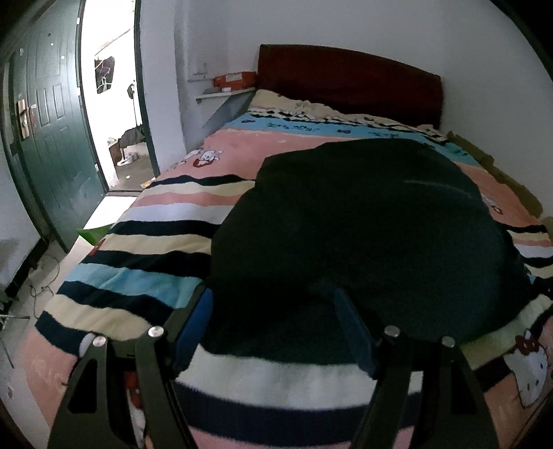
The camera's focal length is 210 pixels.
**Depth of the large dark garment seen at (363, 235) from the viewer? Use meters. Answer in JSON.**
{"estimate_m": 0.161}

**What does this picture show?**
A black garment or cloth is spread out on a bed with a striped cover, with two dark gripper fingers reaching in from the bottom of the view.

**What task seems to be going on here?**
The gripper seems to be handling or folding a black garment on a bed.

**What's the distance from my viewpoint to the spot at pixel (127, 288)? Use meters. Answer in JSON.**
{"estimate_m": 0.238}

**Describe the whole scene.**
This is a bedroom with a bed that has a dark red headboard and a cover striped in pink, blue, black and cream, with cartoon figures on it. A large black piece of fabric lies on the bed, and two black gripper fingers are in front of it. On the left are a greyish-green door and an open doorway leading to another space, and a small shelf by the headboard holds a red box-like item.

**Distance of the large dark garment seen at (363, 235) relative to the spot at pixel (127, 288)? Use meters. Answer in JSON.**
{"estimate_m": 0.298}

**How far from the dark red headboard seen at (349, 82) is the bed seen at (151, 276)? Use meters. Answer in JSON.**
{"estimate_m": 1.586}

